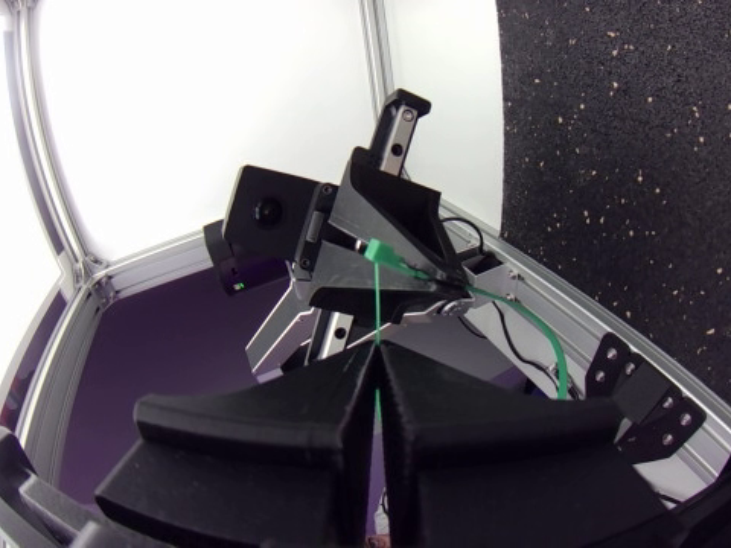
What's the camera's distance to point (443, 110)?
about 20.7 inches
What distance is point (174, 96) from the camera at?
about 21.5 inches
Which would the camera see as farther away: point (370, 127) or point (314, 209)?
point (370, 127)
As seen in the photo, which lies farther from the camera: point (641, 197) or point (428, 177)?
point (428, 177)
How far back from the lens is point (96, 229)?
about 23.5 inches
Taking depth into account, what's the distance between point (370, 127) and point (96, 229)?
about 26.4 inches
